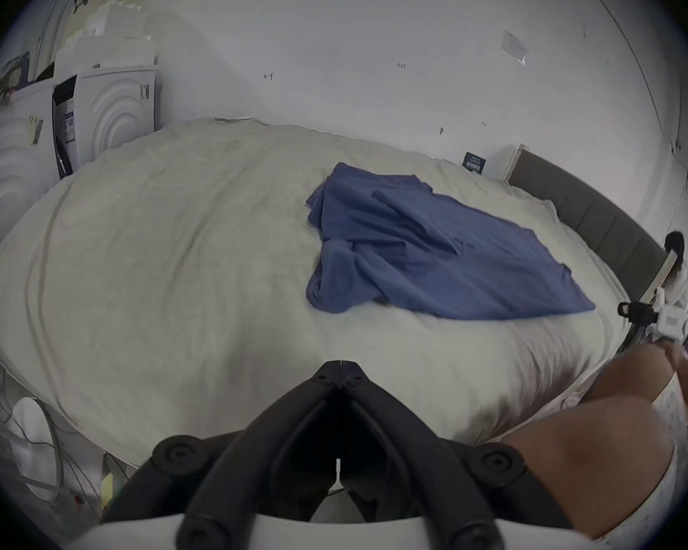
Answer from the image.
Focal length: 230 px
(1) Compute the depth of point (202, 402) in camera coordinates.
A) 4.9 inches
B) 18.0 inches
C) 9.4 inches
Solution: A) 4.9 inches
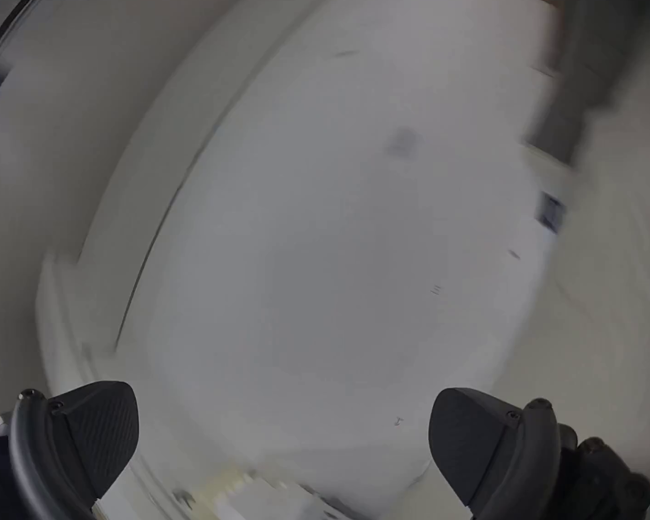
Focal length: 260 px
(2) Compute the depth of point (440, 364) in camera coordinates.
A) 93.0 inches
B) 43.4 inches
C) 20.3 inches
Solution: B) 43.4 inches
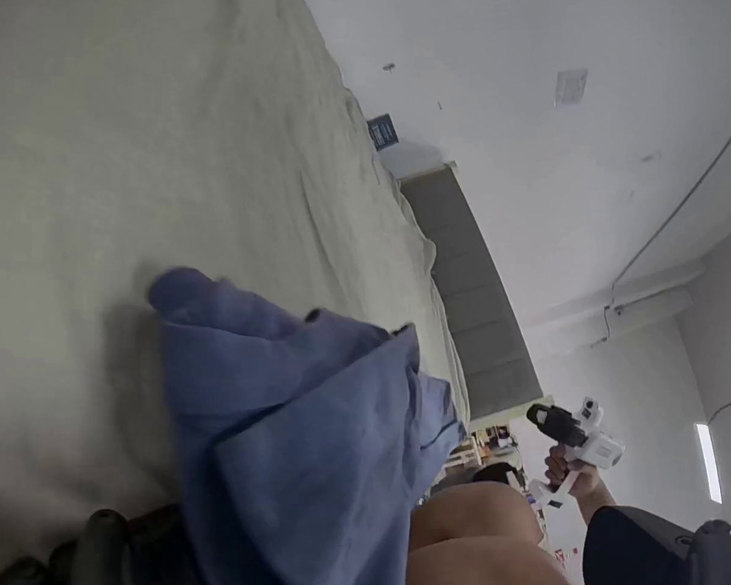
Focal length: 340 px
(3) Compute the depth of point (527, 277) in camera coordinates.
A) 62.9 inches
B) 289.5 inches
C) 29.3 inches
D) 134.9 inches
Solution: D) 134.9 inches
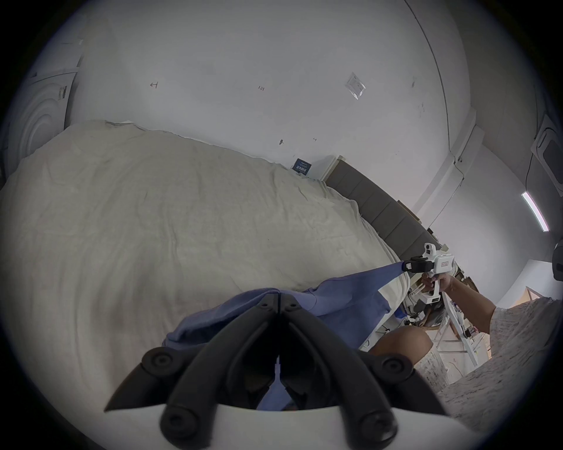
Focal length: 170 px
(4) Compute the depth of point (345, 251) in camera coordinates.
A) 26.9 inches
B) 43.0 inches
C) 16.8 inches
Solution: A) 26.9 inches
